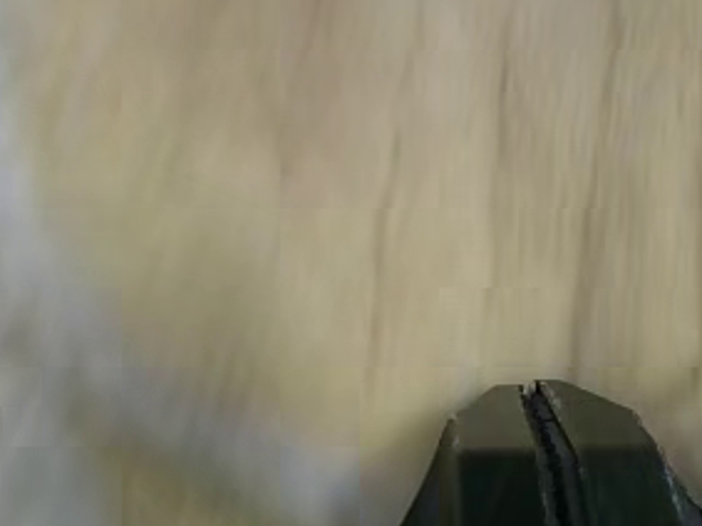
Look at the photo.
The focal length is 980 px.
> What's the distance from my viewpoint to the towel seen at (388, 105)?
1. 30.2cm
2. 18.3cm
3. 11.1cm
3
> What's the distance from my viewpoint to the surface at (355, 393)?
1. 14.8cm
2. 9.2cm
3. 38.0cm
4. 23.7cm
2
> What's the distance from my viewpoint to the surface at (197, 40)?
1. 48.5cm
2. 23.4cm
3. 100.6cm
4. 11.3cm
4
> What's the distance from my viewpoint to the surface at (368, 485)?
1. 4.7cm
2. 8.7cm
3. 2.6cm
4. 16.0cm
2
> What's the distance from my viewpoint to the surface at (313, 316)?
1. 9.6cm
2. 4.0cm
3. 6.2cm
1
